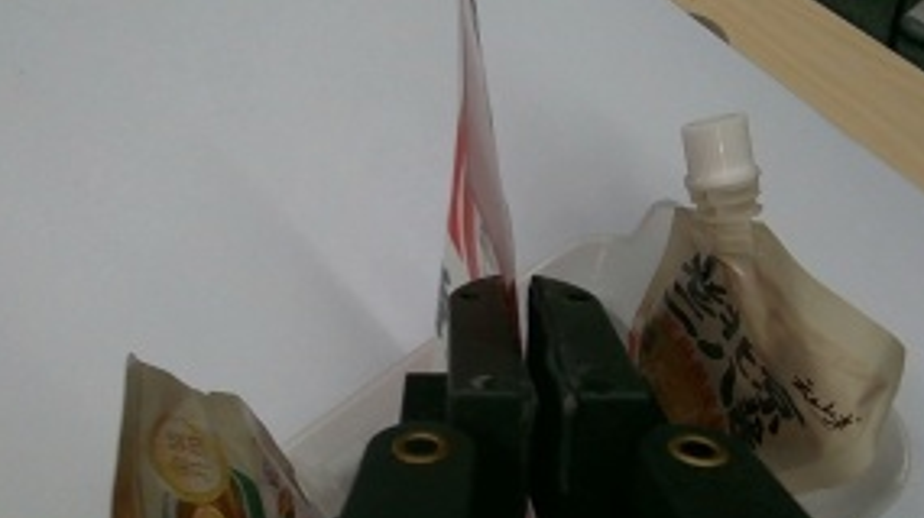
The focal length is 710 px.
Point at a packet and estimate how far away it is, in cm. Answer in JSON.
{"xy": [770, 364], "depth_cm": 19.5}
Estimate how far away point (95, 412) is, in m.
0.34
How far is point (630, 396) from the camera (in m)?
0.07
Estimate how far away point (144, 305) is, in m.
0.36
